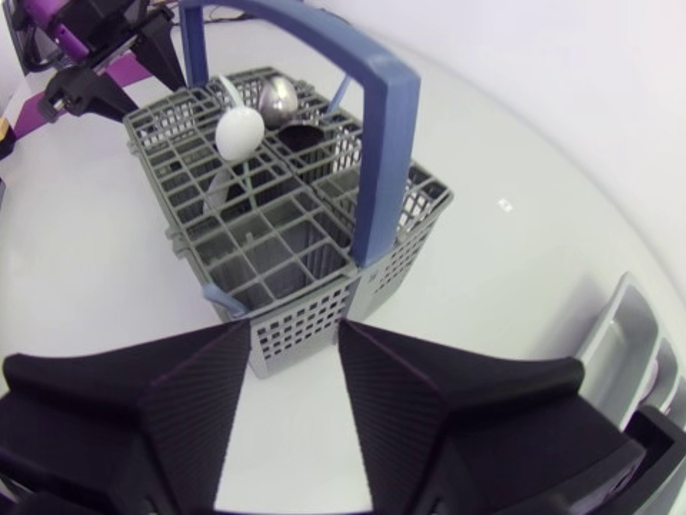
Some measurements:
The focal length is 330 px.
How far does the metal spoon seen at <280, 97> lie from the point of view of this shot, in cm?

About 19.8 centimeters from the camera.

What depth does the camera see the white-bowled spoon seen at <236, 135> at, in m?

0.167 meters, roughly.

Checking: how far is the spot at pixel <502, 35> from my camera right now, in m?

It's 0.461 meters away.

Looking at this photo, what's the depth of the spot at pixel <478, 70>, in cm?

It's 55.5 centimeters away.

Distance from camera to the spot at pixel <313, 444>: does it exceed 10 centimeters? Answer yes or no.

Yes

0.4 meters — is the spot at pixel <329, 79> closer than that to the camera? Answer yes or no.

No

